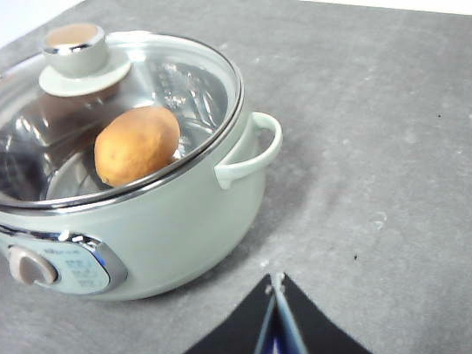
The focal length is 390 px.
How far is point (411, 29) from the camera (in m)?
0.638
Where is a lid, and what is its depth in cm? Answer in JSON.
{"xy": [39, 130], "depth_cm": 37.4}
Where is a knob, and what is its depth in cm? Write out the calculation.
Location: (30, 268)
Endpoints: (10, 265), (51, 265)
Span in pixels = 51 - 10 = 41 px
Real span ≈ 2.8 cm
Depth = focal length · real span / span in pixels = 390 · 2.8 / 41 = 26.6 cm
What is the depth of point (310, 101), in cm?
53.8
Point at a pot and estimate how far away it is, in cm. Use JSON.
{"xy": [74, 234], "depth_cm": 26.7}
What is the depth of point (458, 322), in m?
0.317
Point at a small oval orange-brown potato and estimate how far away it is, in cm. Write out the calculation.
Location: (136, 146)
Endpoints: (95, 161), (178, 125)
Span in pixels = √((178 - 95)² + (161 - 125)²) = 90 px
Real span ≈ 8.4 cm
Depth = focal length · real span / span in pixels = 390 · 8.4 / 90 = 36.4 cm
